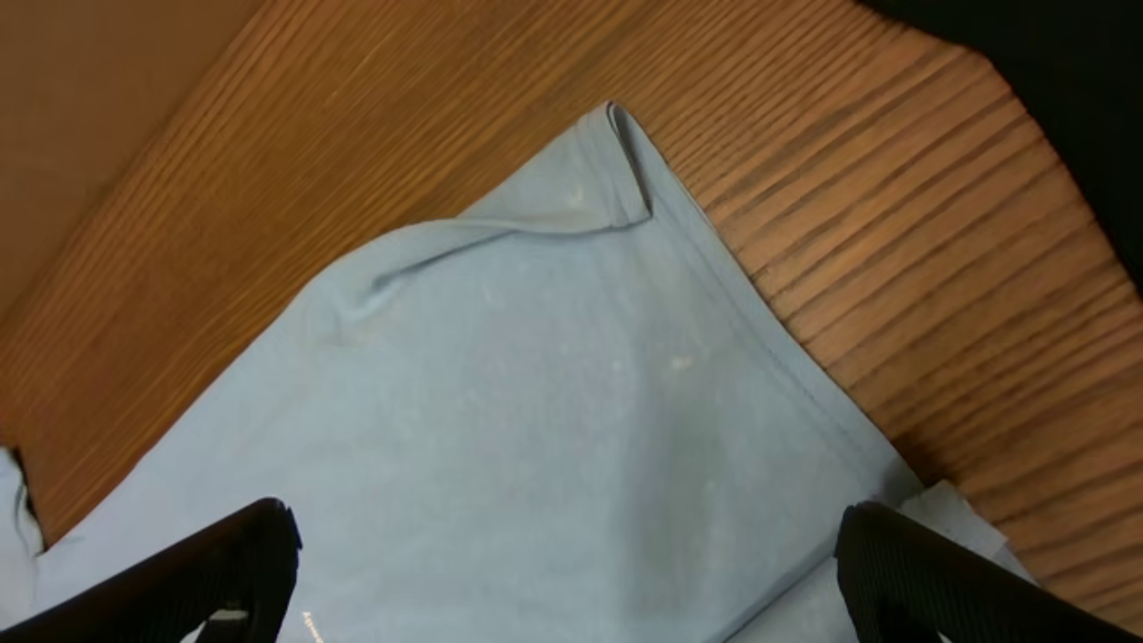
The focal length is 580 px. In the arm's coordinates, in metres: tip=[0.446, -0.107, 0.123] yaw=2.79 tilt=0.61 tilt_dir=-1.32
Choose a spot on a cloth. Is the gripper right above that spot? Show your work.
Cloth: pixel (565, 454)
Spot straight below the gripper: (696, 435)
Gap right in the image: about -0.053 m
Gap up in the image: about -0.011 m
Image right, in the arm's axes = (cos(yaw), sin(yaw)) = (cos(2.79), sin(2.79)) = (-0.939, 0.344)
Image up, in the arm's axes = (-sin(yaw), cos(yaw)) = (-0.344, -0.939)
Move = gap right * image right + gap up * image up = -0.053 * (-0.939, 0.344) + (-0.011) * (-0.344, -0.939) = (0.054, -0.008) m
Goal = tip + move = (0.446, -0.107) + (0.054, -0.008) = (0.500, -0.115) m
Distance to move = sqrt(0.054^2 + (-0.008)^2) = 0.055 m
Lined up (within 0.02 m)? 0.055 >= 0.02, so no
